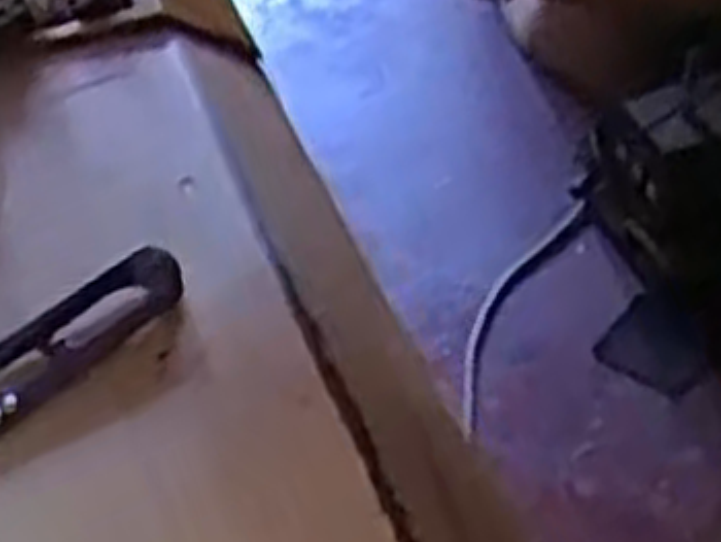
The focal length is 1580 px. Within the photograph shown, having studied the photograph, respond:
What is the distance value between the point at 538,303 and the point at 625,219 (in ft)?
0.373

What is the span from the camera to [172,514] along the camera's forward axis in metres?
0.363

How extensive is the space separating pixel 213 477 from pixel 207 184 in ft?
0.352

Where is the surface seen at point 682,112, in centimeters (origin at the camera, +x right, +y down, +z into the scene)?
(28.7, -14.1, 145.8)

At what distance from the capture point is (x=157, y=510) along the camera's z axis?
1.197 feet

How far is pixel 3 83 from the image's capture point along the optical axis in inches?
18.92

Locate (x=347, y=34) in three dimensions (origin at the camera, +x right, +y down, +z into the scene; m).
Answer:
(-0.017, -0.286, 1.942)

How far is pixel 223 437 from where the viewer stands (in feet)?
1.256

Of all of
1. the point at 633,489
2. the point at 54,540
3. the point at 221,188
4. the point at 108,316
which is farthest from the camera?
the point at 633,489

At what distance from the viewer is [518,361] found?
1.446 metres

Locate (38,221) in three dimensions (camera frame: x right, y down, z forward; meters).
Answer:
(-0.090, -0.014, 0.440)

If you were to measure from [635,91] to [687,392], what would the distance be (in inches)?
10.92

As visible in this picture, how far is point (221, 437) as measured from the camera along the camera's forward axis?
0.384 m

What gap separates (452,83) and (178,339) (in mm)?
1484

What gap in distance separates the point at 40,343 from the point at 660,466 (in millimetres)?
1038

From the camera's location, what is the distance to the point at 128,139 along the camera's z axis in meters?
0.467

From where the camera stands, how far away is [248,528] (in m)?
0.359

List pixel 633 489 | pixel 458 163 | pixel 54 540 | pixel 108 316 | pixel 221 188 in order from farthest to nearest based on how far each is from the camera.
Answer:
pixel 458 163 → pixel 633 489 → pixel 221 188 → pixel 108 316 → pixel 54 540

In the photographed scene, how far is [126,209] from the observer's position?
44.0 centimetres

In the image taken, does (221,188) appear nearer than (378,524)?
No

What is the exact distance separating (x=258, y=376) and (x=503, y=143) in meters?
1.418

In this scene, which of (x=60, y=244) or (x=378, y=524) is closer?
(x=378, y=524)
